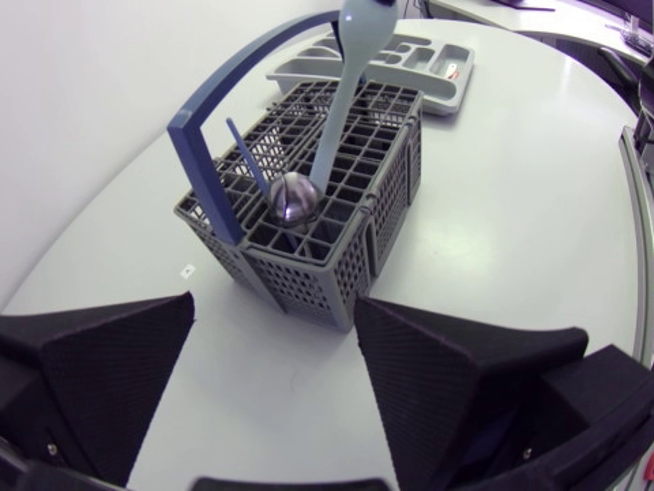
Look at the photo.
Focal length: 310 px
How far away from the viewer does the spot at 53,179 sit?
roughly 16.5 inches
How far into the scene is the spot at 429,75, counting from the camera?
roughly 17.5 inches
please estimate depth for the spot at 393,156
roughly 8.6 inches
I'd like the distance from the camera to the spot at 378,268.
roughly 10.9 inches
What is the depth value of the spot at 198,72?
roughly 24.2 inches
